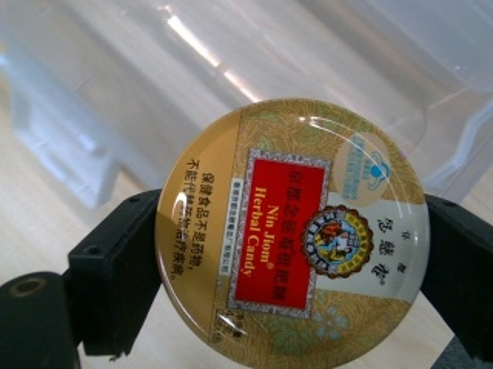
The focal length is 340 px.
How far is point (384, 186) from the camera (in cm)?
7.3
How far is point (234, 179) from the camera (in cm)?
7.3
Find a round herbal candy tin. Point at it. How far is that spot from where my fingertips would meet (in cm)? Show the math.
Where the fingertips would meet: at (278, 203), depth ≈ 11.2 cm
Round herbal candy tin: at (291, 226), depth ≈ 7.2 cm
Ahead = object depth - fingertip depth = 7.2 - 11.2 = -4.0 cm
Right of the fingertips ≈ 0.0 cm
Down from the fingertips ≈ 0.3 cm
Straight-line distance = √(ahead² + right² + down²) = √((-4.0)² + 0.0² + 0.3²) = 4.0 cm
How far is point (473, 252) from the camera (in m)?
0.07
